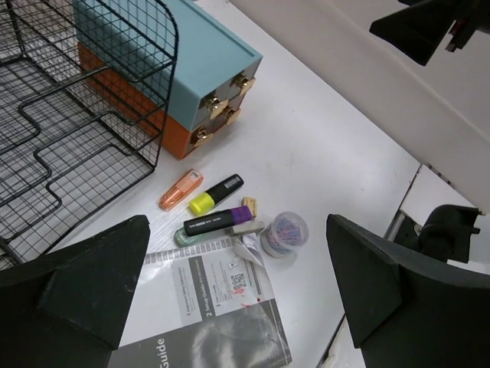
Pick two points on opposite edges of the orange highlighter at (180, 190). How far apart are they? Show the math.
True size ≈ 8.3 cm
Edges: (162, 208), (199, 172)
Size in pixels = √((199 − 162)² + (208 − 172)²) = 52 px
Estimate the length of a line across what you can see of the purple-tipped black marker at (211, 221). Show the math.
True size ≈ 10.6 cm
Edges: (184, 229), (250, 212)
Size in pixels = √((250 − 184)² + (229 − 212)²) = 68 px
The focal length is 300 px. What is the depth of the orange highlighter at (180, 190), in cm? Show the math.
Depth = focal length × true size ÷ size in pixels = 300 × 8.3 ÷ 52 = 47.9 cm
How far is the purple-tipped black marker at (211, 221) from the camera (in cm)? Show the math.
Depth = focal length × true size ÷ size in pixels = 300 × 10.6 ÷ 68 = 46.8 cm
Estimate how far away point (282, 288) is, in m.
0.46
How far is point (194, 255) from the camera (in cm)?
43.4
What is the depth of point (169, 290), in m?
0.40
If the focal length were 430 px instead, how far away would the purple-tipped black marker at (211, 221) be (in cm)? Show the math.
Depth = focal length × true size ÷ size in pixels = 430 × 10.6 ÷ 68 = 67.0 cm
